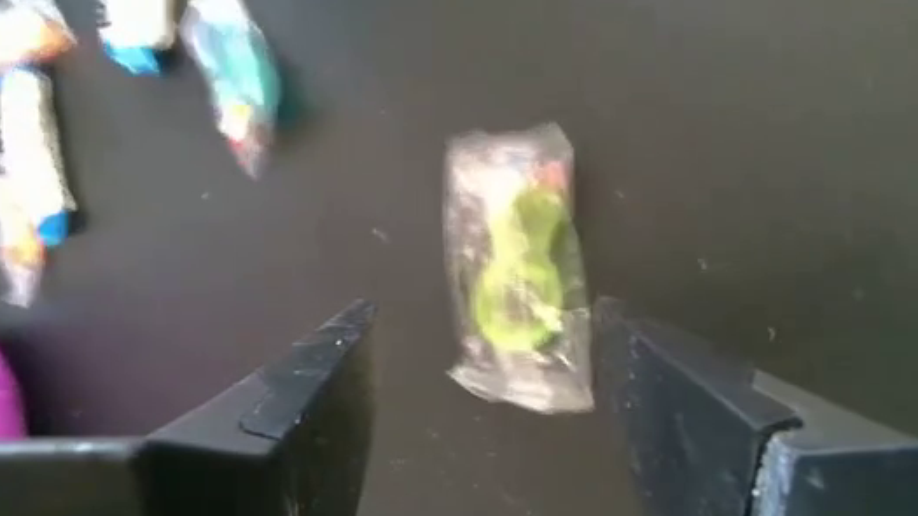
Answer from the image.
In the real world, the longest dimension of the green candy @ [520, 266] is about 0.076 m.
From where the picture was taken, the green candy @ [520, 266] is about 0.152 m away.
